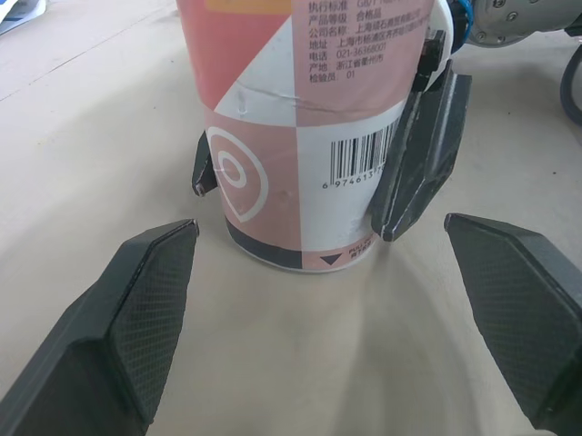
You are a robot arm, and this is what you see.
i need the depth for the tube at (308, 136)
8.2 cm
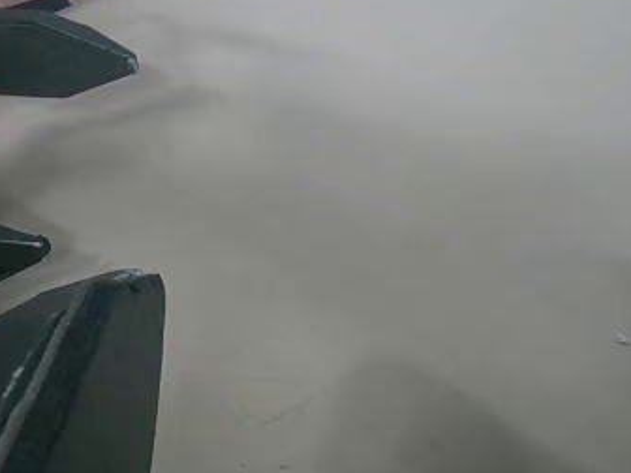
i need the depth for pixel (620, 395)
9.3 cm
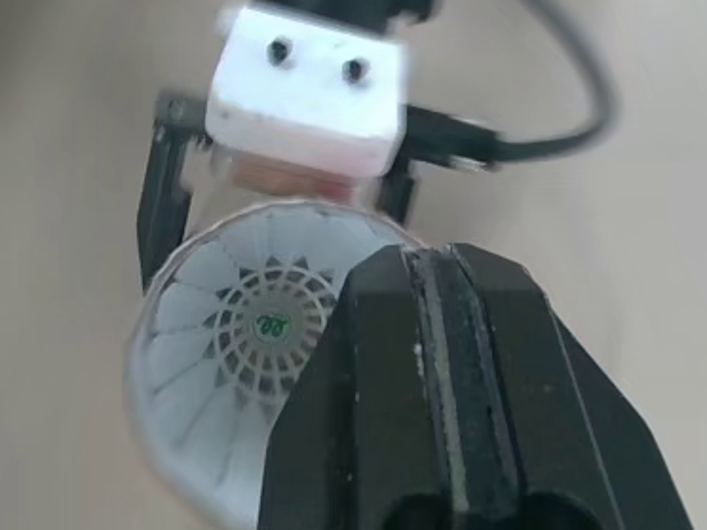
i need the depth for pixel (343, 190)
18.0 cm
